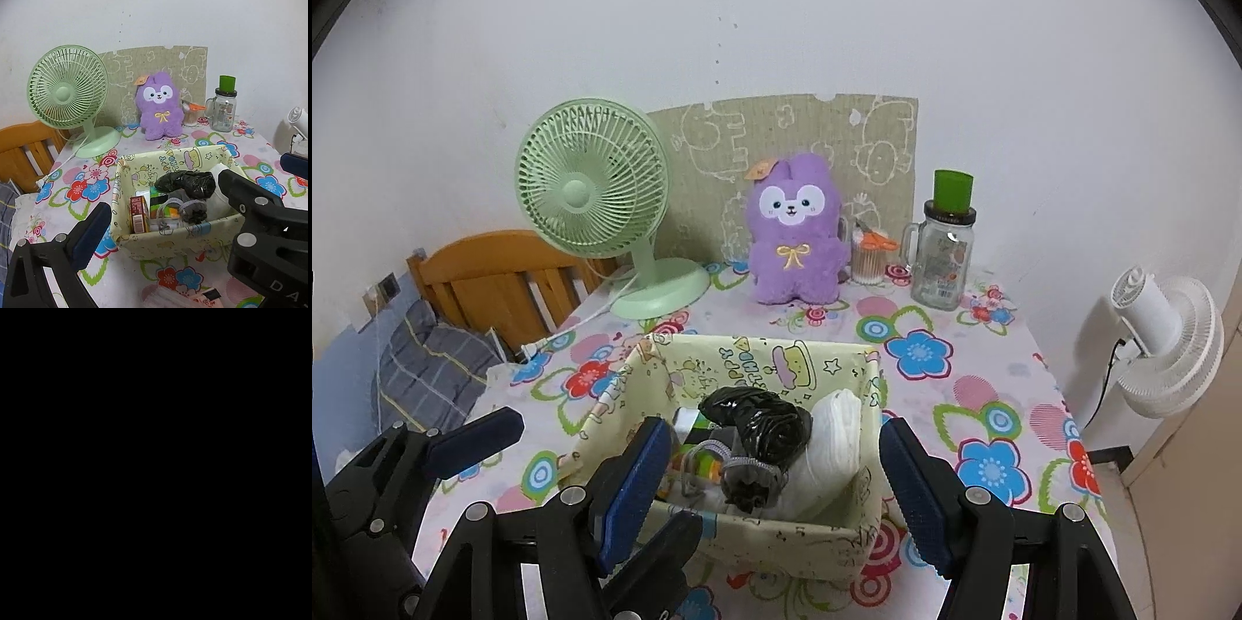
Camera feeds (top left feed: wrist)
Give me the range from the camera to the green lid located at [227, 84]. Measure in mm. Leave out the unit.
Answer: 442
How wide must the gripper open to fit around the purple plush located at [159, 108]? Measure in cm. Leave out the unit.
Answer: 12.6
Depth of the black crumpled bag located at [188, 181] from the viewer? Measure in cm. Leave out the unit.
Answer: 23.2
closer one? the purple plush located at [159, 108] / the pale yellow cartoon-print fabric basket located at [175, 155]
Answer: pale yellow cartoon-print fabric basket
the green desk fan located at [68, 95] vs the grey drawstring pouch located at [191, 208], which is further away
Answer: green desk fan
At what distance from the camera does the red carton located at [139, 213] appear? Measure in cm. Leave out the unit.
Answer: 22.3
